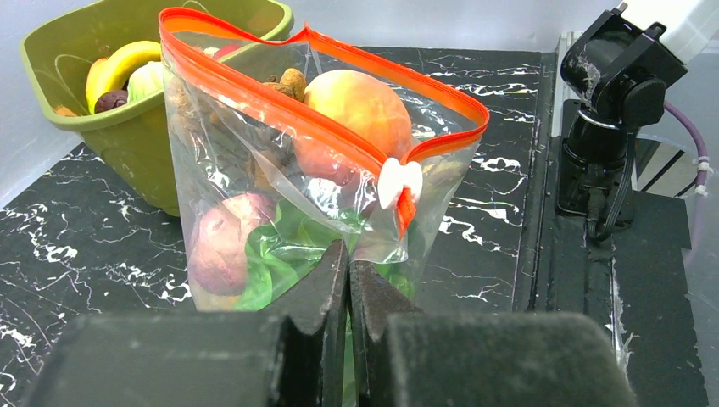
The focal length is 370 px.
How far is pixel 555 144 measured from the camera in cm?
44.8

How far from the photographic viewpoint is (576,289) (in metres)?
0.331

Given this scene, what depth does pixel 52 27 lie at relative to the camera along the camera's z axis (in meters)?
0.527

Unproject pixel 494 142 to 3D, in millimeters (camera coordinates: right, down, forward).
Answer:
(181, -83, 467)

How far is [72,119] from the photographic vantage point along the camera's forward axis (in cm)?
32.4

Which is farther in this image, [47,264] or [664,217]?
[47,264]

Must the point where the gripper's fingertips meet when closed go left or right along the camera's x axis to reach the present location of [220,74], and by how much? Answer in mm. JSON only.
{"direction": "left", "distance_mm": 48}

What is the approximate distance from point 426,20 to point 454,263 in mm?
478

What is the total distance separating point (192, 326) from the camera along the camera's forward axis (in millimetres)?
34

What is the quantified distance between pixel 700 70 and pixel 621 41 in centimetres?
29.7

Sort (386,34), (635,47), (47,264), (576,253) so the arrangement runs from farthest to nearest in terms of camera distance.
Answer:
1. (386,34)
2. (47,264)
3. (576,253)
4. (635,47)

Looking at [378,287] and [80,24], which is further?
[80,24]

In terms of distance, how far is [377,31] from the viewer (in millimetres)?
691

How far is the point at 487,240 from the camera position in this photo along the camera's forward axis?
375mm

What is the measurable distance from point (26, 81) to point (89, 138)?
36.0 cm

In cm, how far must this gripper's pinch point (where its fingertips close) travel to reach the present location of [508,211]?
29.8

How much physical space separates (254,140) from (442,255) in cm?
27.3

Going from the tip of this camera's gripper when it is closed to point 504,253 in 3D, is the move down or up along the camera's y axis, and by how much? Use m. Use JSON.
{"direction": "down", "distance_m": 0.028}

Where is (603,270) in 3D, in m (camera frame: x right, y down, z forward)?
(0.233, 0.059, 0.337)

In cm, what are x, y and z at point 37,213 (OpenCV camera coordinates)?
(-45.0, 0.9, 51.6)

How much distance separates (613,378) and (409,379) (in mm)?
17

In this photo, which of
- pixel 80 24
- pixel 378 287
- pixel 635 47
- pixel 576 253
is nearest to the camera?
pixel 378 287

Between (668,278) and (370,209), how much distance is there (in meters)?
0.340

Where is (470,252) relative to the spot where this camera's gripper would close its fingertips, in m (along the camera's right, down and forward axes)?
(0.120, 0.027, 0.220)

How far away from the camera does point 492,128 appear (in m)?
0.484

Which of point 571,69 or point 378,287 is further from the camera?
point 571,69

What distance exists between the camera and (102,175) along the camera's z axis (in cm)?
54.9
